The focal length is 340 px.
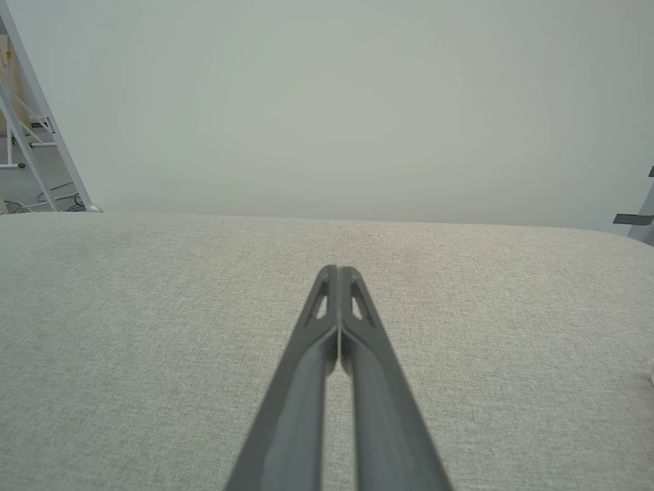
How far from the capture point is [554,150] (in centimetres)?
55.6

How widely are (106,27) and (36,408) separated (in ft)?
2.11

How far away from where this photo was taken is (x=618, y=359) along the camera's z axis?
250 mm

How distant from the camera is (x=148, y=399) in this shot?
23.4 centimetres

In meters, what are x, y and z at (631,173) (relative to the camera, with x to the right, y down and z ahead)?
(0.521, -0.123, 0.554)

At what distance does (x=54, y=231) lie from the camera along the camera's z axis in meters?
0.46

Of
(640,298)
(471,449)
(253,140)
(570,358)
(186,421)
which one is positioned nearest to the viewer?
(471,449)

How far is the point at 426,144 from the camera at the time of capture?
0.59 m

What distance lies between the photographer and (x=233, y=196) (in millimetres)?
727

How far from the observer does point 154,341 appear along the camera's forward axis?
27.7cm

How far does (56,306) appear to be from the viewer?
1.043 ft

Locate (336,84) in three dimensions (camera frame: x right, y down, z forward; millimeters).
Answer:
(16, -271, 563)

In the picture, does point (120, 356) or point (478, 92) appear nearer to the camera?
point (120, 356)

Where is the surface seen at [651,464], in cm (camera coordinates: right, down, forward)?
(19.3, 13.0, 18.8)

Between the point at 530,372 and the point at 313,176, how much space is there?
0.51 metres

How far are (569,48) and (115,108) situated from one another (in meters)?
0.81

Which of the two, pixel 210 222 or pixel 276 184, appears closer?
pixel 210 222

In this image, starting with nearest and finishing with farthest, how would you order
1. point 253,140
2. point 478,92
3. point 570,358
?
point 570,358
point 478,92
point 253,140

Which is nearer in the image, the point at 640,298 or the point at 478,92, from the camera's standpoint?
the point at 640,298

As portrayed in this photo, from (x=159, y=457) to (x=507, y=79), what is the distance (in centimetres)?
62.9

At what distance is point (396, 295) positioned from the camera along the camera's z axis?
0.32 meters

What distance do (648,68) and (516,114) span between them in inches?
7.37

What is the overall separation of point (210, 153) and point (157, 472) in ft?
1.96
